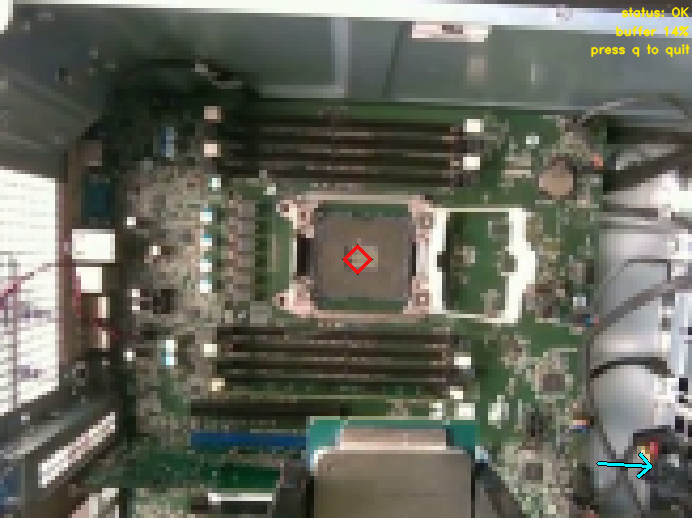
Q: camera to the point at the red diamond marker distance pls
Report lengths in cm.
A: approx. 33.9 cm
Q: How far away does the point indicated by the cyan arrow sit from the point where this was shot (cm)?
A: approx. 25.8 cm
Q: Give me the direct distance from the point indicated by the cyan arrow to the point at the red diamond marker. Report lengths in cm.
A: approx. 18.9 cm
